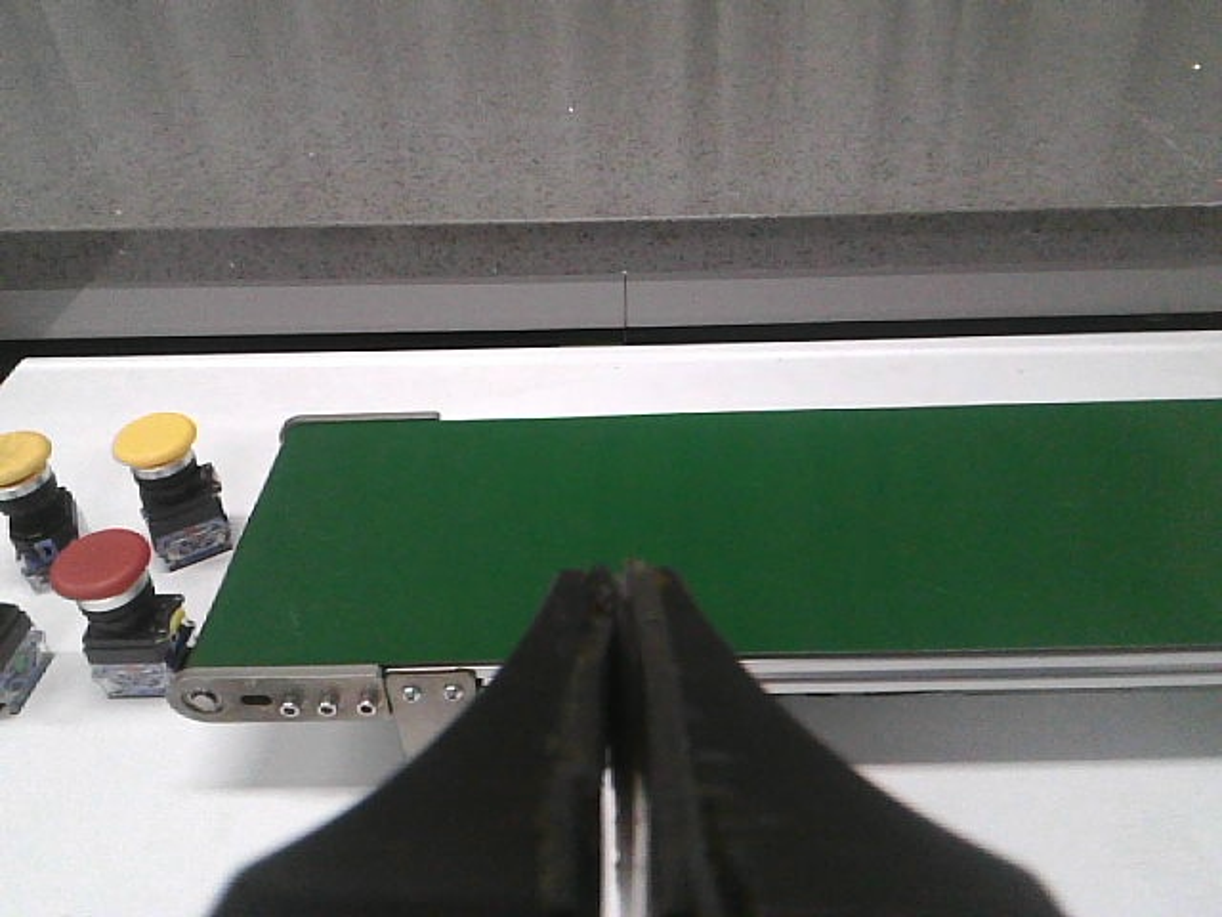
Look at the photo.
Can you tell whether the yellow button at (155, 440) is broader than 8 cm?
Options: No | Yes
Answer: No
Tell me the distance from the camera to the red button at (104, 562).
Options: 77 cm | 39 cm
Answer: 39 cm
